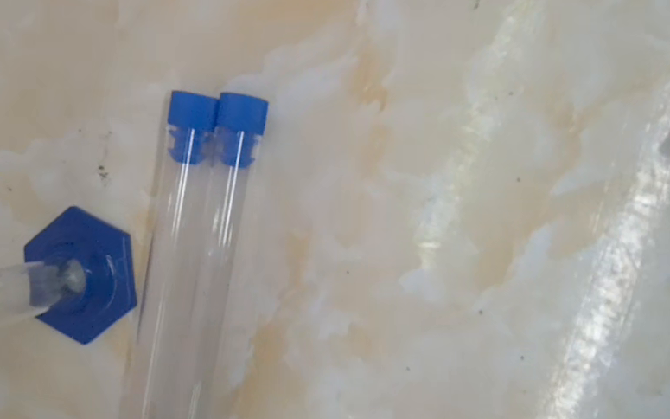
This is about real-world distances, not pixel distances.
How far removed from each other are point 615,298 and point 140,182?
0.149 meters

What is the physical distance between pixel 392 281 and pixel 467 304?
23 mm

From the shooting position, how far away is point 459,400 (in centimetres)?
18.5

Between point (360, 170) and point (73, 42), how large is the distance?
0.106m

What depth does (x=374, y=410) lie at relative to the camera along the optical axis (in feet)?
0.612

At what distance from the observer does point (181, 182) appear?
18.8cm

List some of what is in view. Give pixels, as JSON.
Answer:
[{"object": "small blue-based glass cylinder", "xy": [81, 273]}]

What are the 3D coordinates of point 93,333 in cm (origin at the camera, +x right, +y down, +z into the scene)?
(-8.3, 4.0, 18.7)

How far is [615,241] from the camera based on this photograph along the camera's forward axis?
182 millimetres

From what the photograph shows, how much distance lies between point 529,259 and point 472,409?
1.80 inches

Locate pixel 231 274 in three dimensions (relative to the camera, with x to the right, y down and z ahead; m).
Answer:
(-0.035, 0.020, 0.187)

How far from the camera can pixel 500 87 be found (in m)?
0.182

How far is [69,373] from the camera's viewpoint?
0.191 m

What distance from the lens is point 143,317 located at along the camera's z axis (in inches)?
7.45

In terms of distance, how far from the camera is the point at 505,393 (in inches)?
7.26
